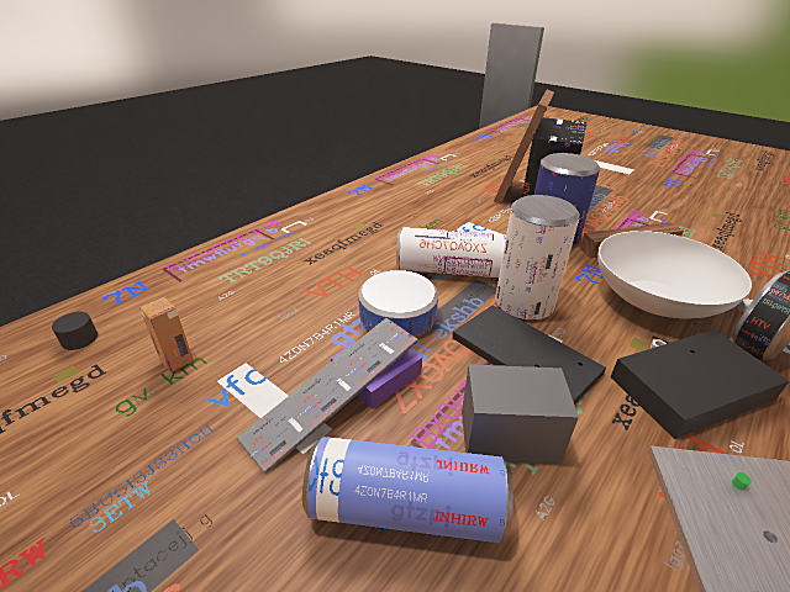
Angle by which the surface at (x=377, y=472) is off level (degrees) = 17
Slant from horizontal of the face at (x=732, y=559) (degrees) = 0
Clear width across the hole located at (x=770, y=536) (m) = 0.008
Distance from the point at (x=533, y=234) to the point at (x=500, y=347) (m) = 0.114
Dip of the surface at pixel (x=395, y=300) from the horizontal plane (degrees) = 0
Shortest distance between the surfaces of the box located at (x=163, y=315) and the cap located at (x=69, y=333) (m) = 0.082
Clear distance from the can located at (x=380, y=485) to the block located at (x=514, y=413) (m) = 0.019
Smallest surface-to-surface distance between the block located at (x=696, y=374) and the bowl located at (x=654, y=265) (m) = 0.015
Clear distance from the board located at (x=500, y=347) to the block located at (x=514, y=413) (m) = 0.015
